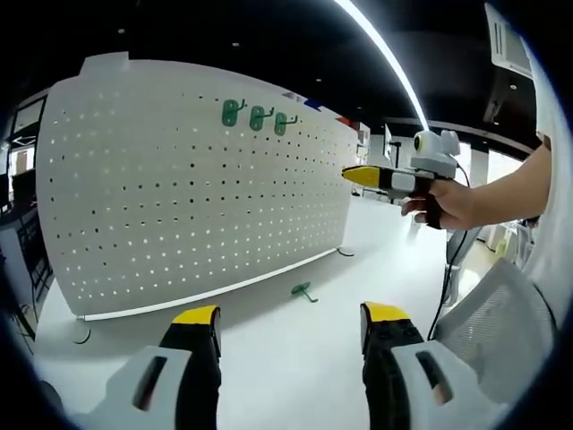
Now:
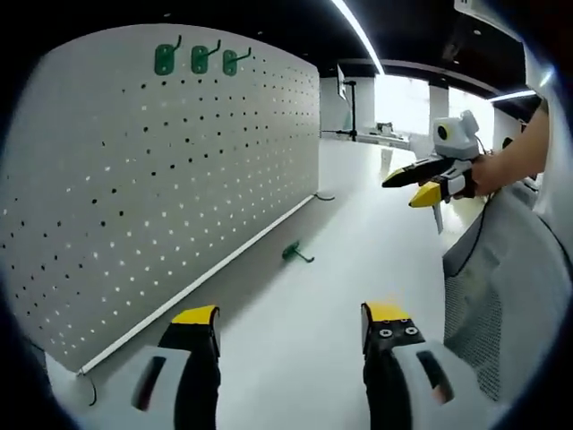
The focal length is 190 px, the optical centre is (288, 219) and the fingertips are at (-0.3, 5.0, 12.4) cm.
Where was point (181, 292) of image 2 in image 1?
[188, 297]
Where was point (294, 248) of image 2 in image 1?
[303, 288]
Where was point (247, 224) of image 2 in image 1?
[260, 262]
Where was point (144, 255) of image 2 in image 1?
[167, 259]
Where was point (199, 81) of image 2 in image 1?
[254, 137]
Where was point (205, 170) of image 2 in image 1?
[237, 209]
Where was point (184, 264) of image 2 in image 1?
[197, 277]
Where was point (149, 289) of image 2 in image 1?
[162, 285]
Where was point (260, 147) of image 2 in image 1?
[291, 199]
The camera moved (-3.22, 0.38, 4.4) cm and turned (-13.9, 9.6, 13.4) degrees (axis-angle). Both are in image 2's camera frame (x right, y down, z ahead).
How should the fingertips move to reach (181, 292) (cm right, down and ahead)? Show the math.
Same point in image 1: (188, 297)
Lens distortion: too large to triangulate
Estimated depth ≈ 23.4 cm
Right of the camera ≈ -16.0 cm
Down from the camera ≈ 10.9 cm
Offset = (right, down, depth) - fingertips = (-16.0, 10.9, 23.4) - (-0.3, 5.0, 12.4) = (-15.7, 5.9, 11.0) cm
Between the fingers? no
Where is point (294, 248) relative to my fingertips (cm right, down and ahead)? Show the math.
Same point in image 1: (303, 288)
Lens distortion: too large to triangulate
Estimated depth ≈ 32.2 cm
Right of the camera = (x - centre x) * depth / focal length = (294 - 288) * 32.2 / 190 = 1.0 cm
Down from the camera = (y - centre y) * depth / focal length = (248 - 219) * 32.2 / 190 = 4.9 cm
Offset = (right, down, depth) - fingertips = (1.0, 4.9, 32.2) - (-0.3, 5.0, 12.4) = (1.3, -0.1, 19.8) cm
Between the fingers? no
